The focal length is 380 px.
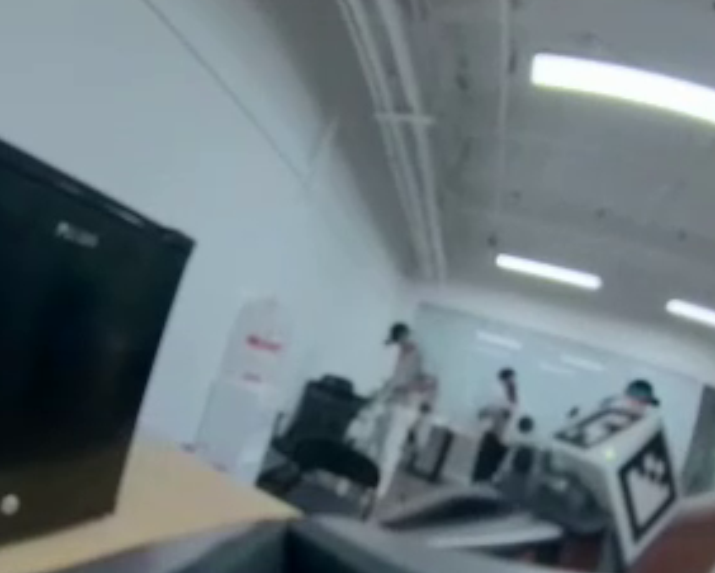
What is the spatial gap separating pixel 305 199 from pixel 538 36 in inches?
74.24

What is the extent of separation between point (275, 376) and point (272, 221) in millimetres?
872

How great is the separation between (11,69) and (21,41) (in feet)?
0.30

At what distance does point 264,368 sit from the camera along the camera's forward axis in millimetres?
1933

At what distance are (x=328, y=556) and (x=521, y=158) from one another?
420.7 centimetres

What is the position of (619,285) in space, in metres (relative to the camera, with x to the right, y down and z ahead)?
(3.316, -0.080, 4.567)

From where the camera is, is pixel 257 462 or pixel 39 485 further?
pixel 257 462

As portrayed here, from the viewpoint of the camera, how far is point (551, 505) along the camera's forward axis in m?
0.20

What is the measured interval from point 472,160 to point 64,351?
14.151 ft

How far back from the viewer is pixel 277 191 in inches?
83.37

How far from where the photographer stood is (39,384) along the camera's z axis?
1.102 feet

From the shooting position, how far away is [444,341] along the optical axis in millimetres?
4832

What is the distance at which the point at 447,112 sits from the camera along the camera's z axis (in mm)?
3457

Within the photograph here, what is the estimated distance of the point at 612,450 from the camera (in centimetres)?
20.4

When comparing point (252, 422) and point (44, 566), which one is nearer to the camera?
point (44, 566)

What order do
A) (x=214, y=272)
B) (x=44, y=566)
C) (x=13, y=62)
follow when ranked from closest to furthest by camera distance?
(x=44, y=566) < (x=13, y=62) < (x=214, y=272)

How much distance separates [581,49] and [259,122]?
82.40 inches

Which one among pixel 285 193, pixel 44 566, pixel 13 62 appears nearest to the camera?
pixel 44 566

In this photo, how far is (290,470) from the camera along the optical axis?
2.41 m

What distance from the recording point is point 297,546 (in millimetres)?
87

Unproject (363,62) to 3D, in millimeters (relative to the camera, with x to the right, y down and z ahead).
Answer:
(71, -1265, 2058)

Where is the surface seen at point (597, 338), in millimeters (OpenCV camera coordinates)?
(2894, 557, 4373)

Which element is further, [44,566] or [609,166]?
[609,166]
